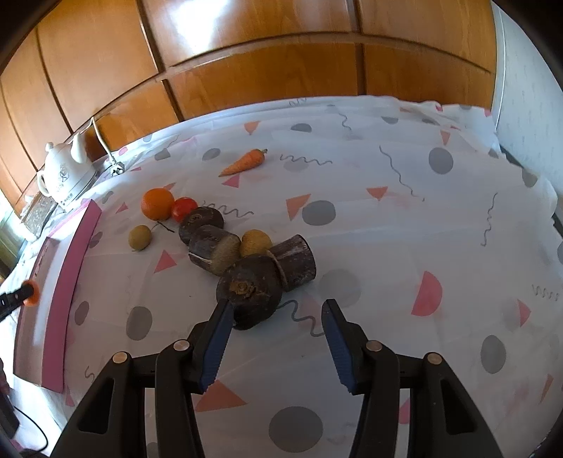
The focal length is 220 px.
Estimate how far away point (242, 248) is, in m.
0.157
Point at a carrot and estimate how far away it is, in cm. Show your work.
Pixel: (245, 162)
Edge pixels: (225, 176), (265, 151)
Apparent size = √((265 - 225)² + (176 - 151)²) = 47 px
Actual size ≈ 5.8 cm
Depth = focal length · actual size / apparent size = 220 · 5.8 / 47 = 27.1 cm
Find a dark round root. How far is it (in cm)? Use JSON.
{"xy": [252, 287], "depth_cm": 12.7}
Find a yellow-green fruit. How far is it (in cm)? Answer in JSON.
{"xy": [140, 237], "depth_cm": 19.5}
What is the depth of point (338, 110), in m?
0.315
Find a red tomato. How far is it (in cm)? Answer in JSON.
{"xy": [184, 209], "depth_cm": 20.4}
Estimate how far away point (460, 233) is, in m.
0.146
